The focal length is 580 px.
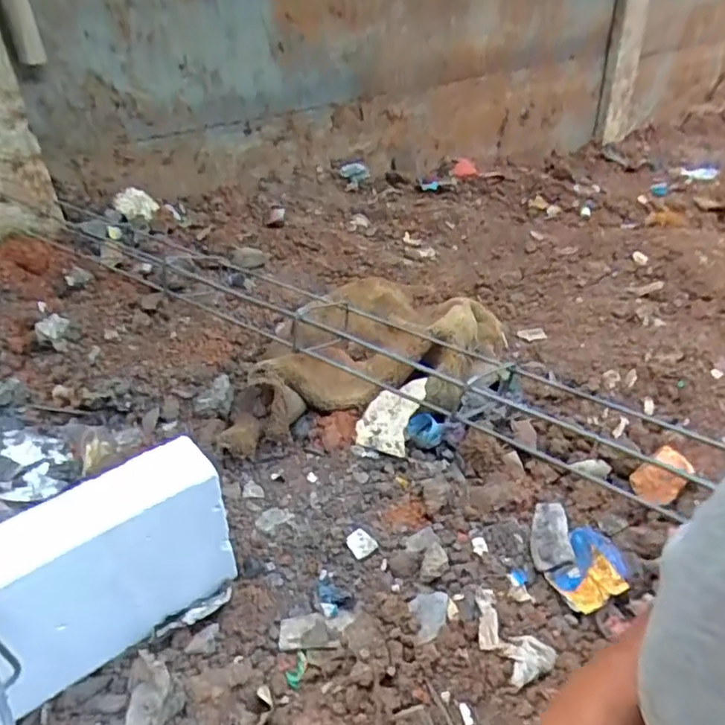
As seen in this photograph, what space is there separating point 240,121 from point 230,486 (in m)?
1.346

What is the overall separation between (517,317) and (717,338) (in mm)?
423

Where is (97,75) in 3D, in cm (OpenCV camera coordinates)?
(-58.2, -63.0, 127.0)

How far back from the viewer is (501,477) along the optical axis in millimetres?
856

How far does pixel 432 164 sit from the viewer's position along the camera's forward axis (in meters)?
2.472

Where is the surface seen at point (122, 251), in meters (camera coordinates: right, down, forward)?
(-0.546, -0.253, 1.318)

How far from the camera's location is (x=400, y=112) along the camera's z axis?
234.7 cm

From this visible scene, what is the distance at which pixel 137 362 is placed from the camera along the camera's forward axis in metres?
1.132

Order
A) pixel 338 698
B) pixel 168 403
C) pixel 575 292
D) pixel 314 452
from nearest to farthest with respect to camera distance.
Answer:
pixel 338 698 → pixel 314 452 → pixel 168 403 → pixel 575 292

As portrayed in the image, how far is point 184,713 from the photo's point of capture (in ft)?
1.936

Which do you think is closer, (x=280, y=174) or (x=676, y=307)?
(x=676, y=307)

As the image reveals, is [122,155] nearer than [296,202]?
Yes

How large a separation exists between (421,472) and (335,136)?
1.601 meters

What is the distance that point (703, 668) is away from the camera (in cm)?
14.2

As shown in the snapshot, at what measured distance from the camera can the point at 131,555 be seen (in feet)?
2.027

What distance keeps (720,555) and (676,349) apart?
1028 mm

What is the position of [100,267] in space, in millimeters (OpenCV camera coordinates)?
(-574, -208, 1270)

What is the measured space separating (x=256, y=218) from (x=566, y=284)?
0.900 m

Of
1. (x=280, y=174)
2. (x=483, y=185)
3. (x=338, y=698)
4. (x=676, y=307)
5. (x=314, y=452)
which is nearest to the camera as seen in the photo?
(x=338, y=698)

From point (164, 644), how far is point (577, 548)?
1.715 feet

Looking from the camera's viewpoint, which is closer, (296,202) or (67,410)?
(67,410)

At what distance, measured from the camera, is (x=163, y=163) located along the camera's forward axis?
165.7 centimetres

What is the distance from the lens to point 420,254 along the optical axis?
1.581 m
